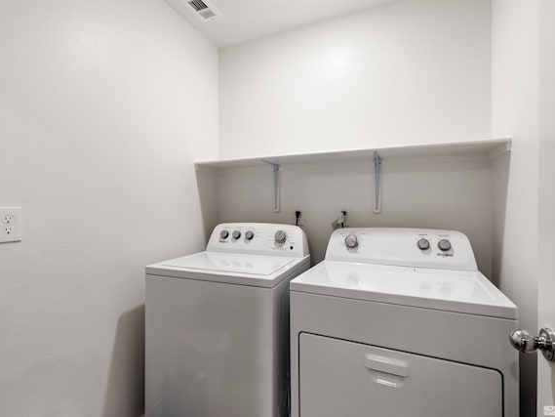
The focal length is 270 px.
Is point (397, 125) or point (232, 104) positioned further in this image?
point (232, 104)

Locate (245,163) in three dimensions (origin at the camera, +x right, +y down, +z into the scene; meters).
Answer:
(-0.22, -0.31, 1.85)

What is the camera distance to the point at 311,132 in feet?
5.92

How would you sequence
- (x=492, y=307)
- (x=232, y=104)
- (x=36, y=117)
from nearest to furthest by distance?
(x=492, y=307)
(x=36, y=117)
(x=232, y=104)

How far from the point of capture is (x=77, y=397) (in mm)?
1129

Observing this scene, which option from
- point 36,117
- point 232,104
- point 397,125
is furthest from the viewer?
point 232,104

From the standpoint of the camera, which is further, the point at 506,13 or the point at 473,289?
the point at 506,13

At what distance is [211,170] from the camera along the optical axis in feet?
6.63

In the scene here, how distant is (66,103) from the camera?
1.10m

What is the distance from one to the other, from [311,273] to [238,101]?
4.75 feet

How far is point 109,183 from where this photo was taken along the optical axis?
1.28m

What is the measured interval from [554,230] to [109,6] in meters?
1.83

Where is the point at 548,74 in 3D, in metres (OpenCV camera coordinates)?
(0.57, -0.28, 0.58)

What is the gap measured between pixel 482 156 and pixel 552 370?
119cm

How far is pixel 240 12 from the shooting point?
168 centimetres

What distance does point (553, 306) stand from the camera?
56 cm

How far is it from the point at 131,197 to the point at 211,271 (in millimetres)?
607

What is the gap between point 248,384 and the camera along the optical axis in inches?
42.9

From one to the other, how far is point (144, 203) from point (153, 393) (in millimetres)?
936

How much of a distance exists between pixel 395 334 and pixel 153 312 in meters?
1.05

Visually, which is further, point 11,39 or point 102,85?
point 102,85

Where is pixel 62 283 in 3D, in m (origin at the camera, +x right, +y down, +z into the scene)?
(-0.88, 0.31, 1.09)

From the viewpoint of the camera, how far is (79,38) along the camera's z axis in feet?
3.74
